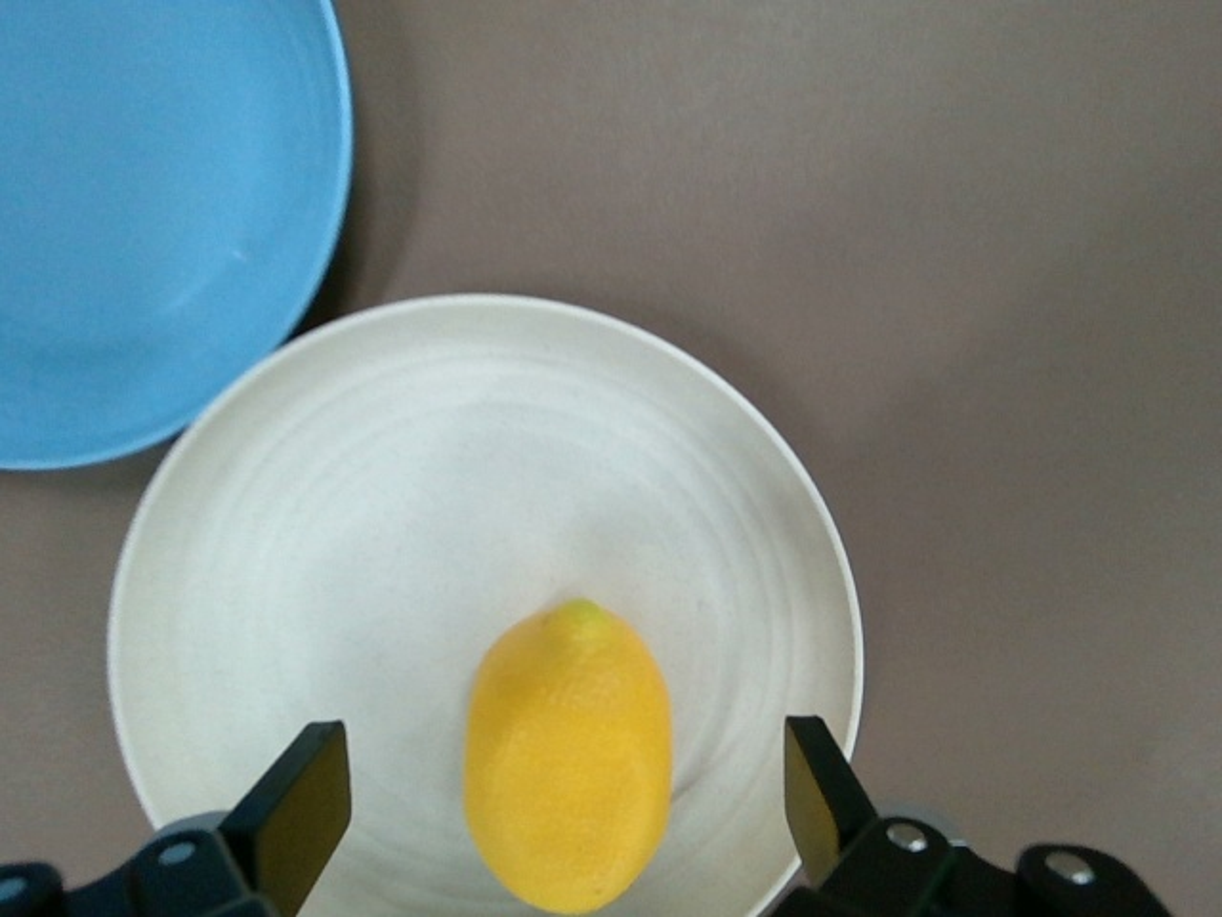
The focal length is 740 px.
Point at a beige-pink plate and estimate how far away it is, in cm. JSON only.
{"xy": [382, 518], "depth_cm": 23.2}
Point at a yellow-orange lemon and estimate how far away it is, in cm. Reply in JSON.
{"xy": [568, 757], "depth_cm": 19.2}
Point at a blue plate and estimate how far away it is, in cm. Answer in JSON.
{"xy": [151, 209], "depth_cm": 22.6}
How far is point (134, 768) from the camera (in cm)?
21.1
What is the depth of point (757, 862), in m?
0.231
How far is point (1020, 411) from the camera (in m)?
0.242
